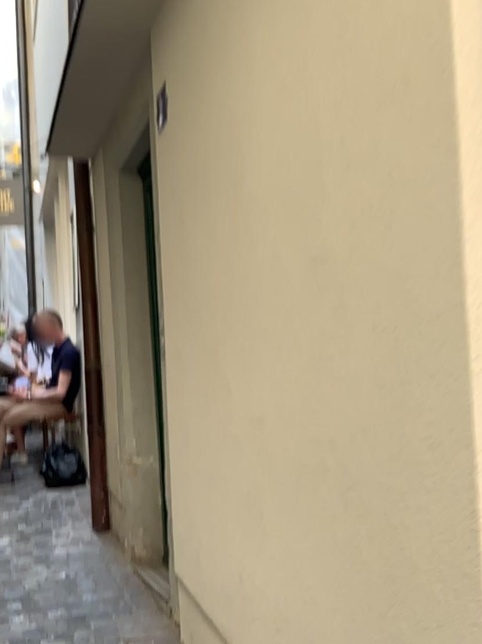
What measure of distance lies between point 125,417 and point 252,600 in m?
2.42

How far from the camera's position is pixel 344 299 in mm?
1881

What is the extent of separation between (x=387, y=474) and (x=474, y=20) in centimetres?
77

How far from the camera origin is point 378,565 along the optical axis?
1733 mm

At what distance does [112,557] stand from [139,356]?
107 centimetres

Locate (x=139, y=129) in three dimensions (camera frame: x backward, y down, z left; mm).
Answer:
(-4453, -910, 485)

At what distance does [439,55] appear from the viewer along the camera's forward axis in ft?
4.83

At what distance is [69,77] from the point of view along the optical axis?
4.35 meters

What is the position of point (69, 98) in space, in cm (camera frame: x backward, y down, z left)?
(-462, -110, 85)

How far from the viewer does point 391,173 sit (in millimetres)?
1650

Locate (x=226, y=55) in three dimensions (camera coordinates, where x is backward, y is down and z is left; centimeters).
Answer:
(-271, -76, 4)

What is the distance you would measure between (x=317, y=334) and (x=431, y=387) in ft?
1.77

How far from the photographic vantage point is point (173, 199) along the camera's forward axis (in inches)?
135

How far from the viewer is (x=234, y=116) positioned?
2.63 meters

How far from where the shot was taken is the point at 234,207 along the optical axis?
265 cm

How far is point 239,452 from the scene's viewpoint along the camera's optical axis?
105 inches
